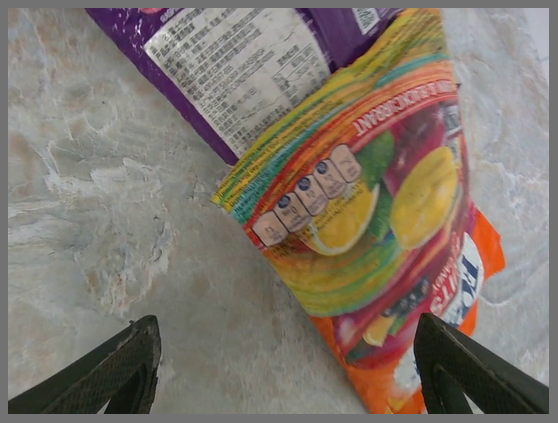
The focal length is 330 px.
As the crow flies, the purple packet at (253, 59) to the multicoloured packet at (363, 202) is 60 millimetres.
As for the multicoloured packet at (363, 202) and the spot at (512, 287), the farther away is the spot at (512, 287).
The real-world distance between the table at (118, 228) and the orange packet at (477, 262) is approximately 189 millimetres.
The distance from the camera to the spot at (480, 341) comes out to 212 millimetres.
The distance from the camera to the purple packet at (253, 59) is 109 millimetres.
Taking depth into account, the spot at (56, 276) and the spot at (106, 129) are 49 millimetres apart.
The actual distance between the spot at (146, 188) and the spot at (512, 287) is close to 255 millimetres.
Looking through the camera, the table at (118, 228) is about 109 millimetres away.
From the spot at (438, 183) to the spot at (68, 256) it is 135 millimetres.
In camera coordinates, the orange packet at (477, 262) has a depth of 191 millimetres.
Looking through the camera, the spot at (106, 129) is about 110 millimetres away.
